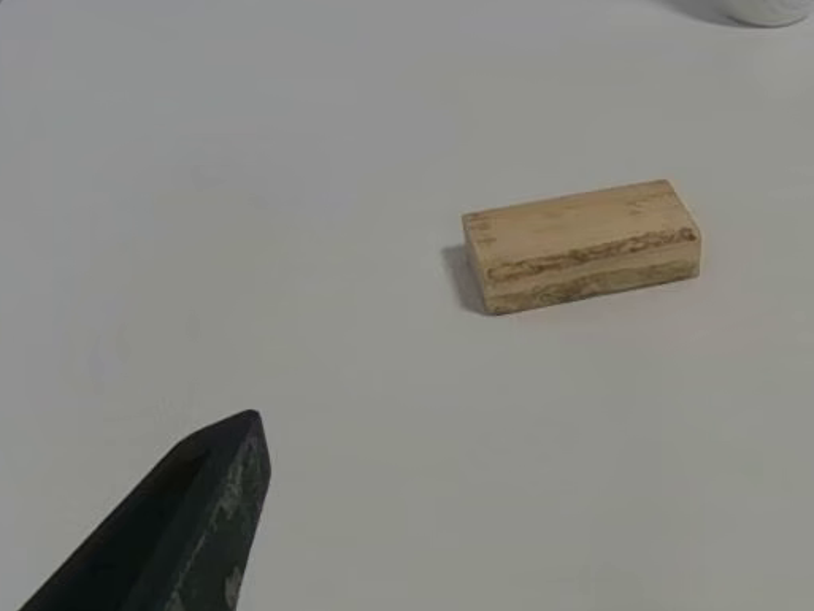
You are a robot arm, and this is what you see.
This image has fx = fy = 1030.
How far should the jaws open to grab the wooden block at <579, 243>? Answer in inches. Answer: 1.4 in
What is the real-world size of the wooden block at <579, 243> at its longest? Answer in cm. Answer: 7.4 cm
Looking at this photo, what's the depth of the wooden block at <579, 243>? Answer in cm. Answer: 32.3 cm
